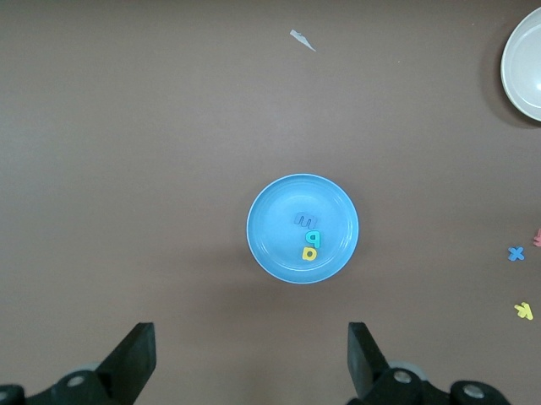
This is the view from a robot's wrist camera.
the round mid-blue plate seen at (303, 221) span across: 7.7 inches
the round mid-blue plate seen at (303, 221) camera depth: 23.3 inches
